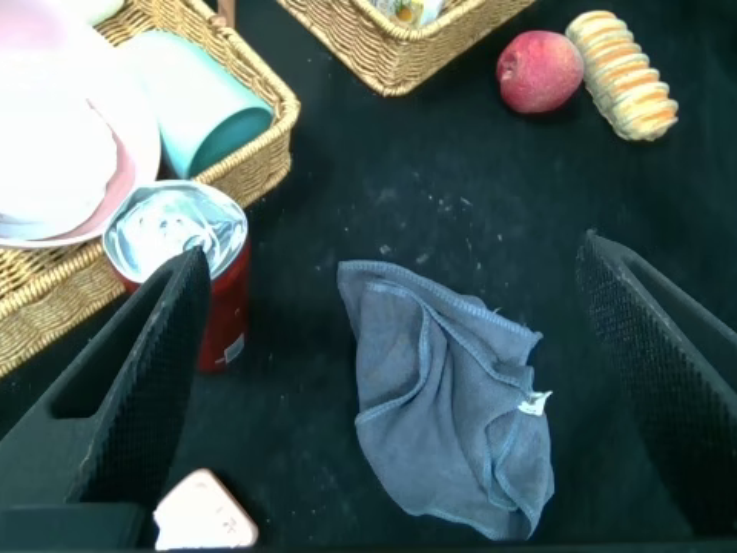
### Estimate depth: the spot at column 711, row 231. Report lengths in millimetres. A rough figure will do.
about 465 mm

### Verify: the spot at column 112, row 421 has smaller depth from the camera than the spot at column 146, row 85.
yes

### Please determine whether the spot at column 418, row 394 is closer to the camera than the spot at column 664, row 48.
yes

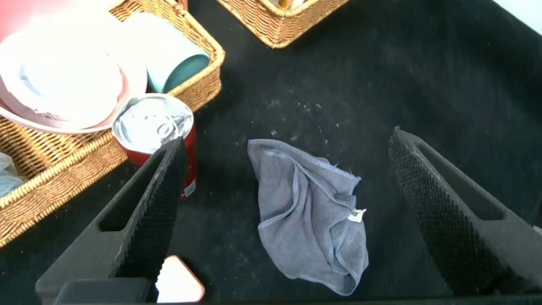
### Estimate depth: the grey cloth seen at column 309, row 212. Report lengths in millimetres. A rough figure will do.
about 319 mm

### Verify: the pink bottle seen at column 179, row 283 has smaller depth from the camera than the spot at column 308, row 133.
yes

### Please determine whether the spot at column 234, row 180 is closer to the camera than the spot at column 110, row 132.
no

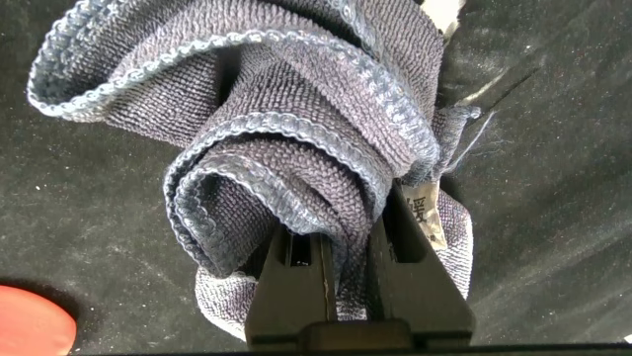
### Estimate depth: the spot at column 31, row 242. Report lengths in millimetres. A rough figure will do.
about 130 mm

### Verify: the spot at column 533, row 293 has smaller depth from the camera than the grey towel seen at column 296, row 148.
no

### Please determine whether the spot at column 588, row 58 is closer to the camera than the spot at column 618, row 208.
yes

